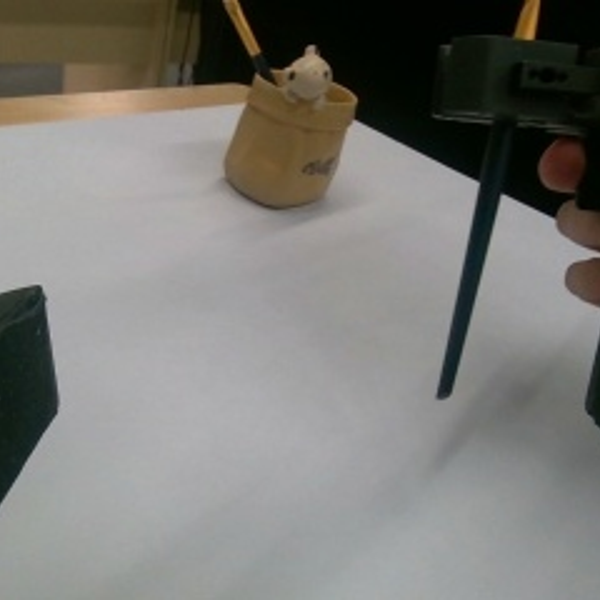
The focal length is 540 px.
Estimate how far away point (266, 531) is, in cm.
18.4
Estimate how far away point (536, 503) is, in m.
0.224
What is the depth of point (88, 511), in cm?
17.5
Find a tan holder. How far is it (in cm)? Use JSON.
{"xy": [286, 146], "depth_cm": 35.6}
